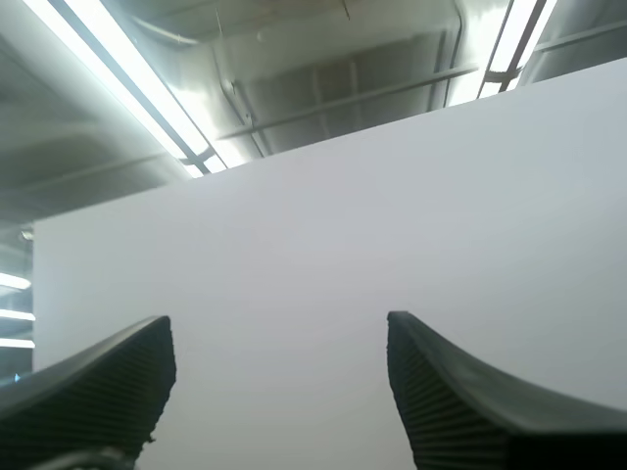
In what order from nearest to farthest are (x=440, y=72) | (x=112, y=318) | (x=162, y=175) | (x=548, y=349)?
(x=548, y=349), (x=112, y=318), (x=440, y=72), (x=162, y=175)

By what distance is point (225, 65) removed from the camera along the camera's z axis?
74.78 inches

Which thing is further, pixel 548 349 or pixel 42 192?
pixel 42 192

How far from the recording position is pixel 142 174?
2629 millimetres

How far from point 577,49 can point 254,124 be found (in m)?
1.766

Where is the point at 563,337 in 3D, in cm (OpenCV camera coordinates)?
(30.5, 13.0, 47.3)

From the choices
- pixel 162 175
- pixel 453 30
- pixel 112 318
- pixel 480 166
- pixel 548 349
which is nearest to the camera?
pixel 548 349

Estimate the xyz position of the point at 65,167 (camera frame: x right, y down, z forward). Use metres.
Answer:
(-1.724, -0.448, 2.546)

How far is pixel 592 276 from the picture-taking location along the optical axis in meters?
0.489

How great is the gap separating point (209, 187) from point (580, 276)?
1.906ft

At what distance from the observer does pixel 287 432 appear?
1.669 feet

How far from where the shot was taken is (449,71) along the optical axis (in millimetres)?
1951

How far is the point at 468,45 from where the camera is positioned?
1805mm

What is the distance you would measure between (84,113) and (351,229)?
2171 mm

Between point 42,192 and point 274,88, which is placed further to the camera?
point 42,192

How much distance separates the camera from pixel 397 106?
2.206m

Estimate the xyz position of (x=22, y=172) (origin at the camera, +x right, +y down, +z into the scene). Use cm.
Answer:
(-206.4, -42.4, 260.6)

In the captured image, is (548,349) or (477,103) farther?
(477,103)

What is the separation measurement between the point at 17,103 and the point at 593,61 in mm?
3105

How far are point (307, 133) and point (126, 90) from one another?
1.049 m

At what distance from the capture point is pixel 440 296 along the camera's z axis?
20.10 inches

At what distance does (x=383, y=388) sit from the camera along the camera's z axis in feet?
1.644

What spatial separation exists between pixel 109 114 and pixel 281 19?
44.93 inches
